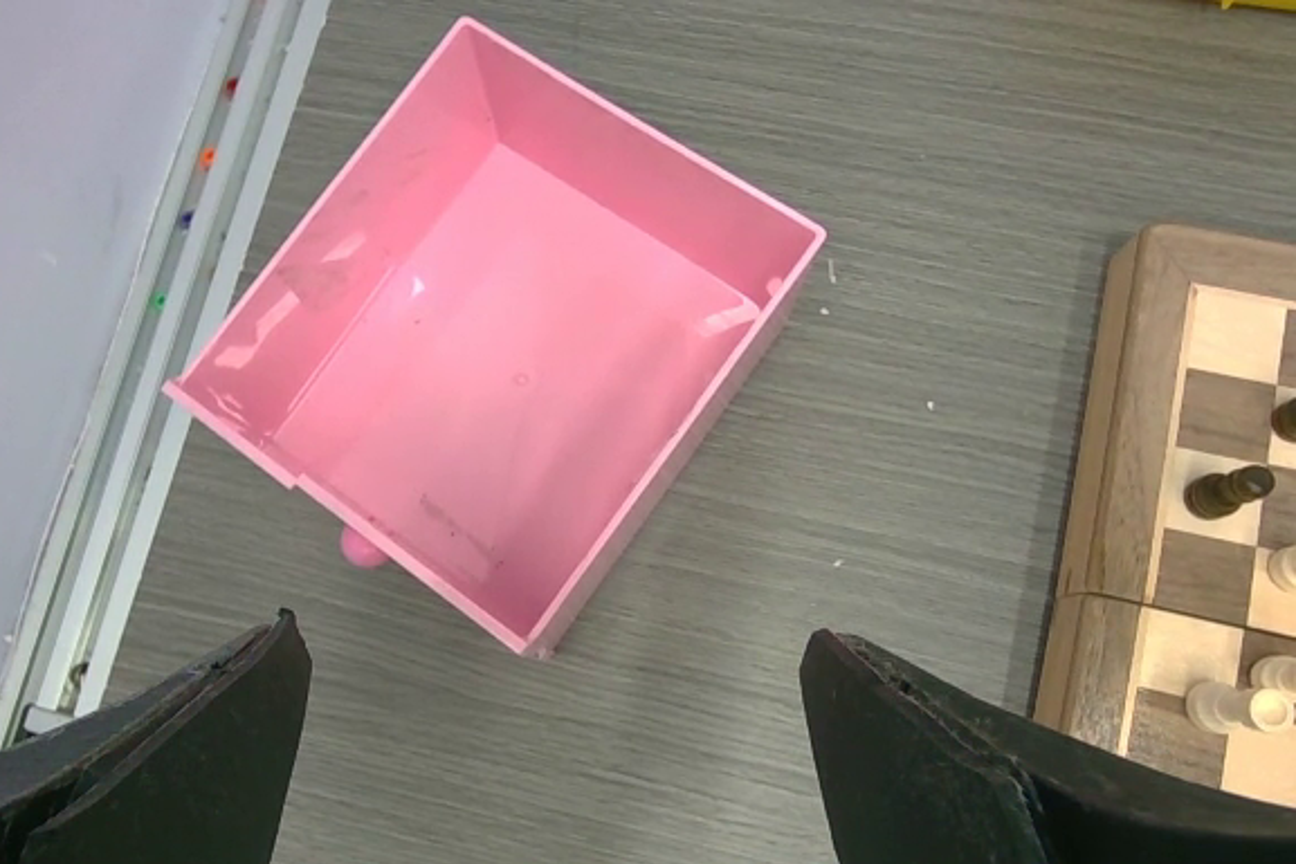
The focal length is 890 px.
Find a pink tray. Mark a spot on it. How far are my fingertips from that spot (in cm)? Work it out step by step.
Where the fingertips would meet: at (559, 652), depth ≈ 14.9 cm
Pink tray: at (504, 326), depth ≈ 35.6 cm
Ahead = object depth − fingertip depth = 35.6 − 14.9 = 20.7 cm
Right of the fingertips ≈ -2.7 cm
Down from the fingertips ≈ -10.6 cm
Distance = √(ahead² + right² + down²) = √(20.7² + (-2.7)² + (-10.6)²) = 23.4 cm
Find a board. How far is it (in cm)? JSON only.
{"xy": [1169, 607], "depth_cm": 29.6}
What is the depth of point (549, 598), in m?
0.336
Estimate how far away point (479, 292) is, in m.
0.358
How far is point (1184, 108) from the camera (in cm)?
35.2
